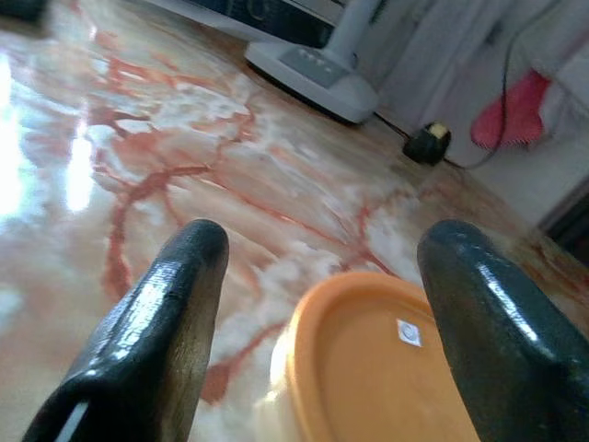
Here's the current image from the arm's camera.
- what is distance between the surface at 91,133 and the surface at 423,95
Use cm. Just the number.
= 74.4
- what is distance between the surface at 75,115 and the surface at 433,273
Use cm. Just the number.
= 29.3
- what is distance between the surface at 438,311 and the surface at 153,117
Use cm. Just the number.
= 31.4
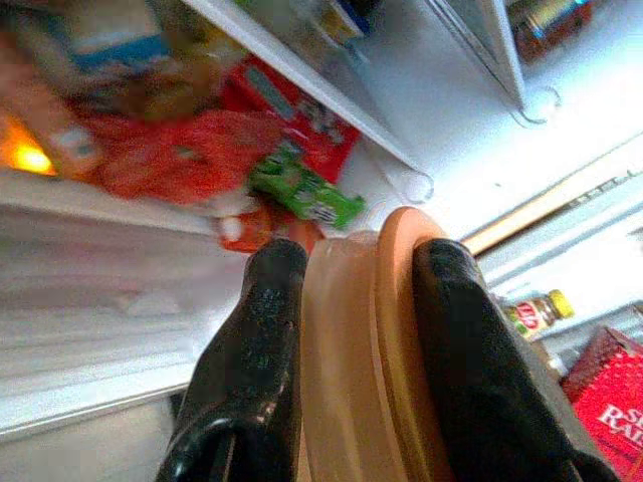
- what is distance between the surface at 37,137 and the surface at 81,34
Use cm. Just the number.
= 9.6
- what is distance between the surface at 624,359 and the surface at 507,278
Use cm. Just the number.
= 15.8
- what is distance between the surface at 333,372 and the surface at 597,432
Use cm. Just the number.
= 45.7
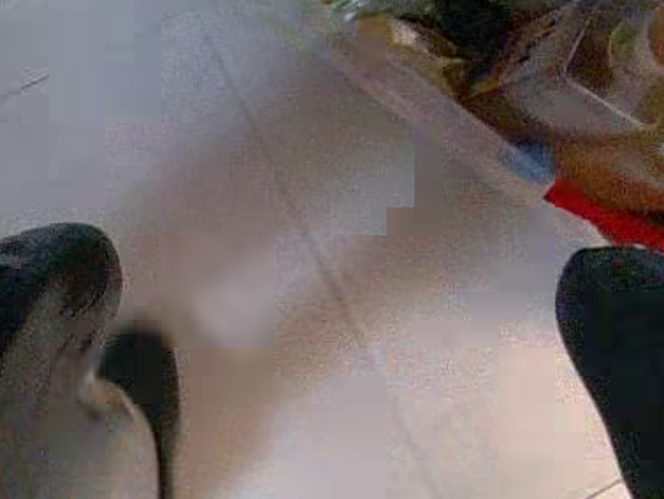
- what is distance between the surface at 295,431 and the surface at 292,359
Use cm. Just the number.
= 6.6
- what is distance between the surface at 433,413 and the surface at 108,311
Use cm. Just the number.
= 61.2
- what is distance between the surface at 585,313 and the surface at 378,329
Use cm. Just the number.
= 58.4
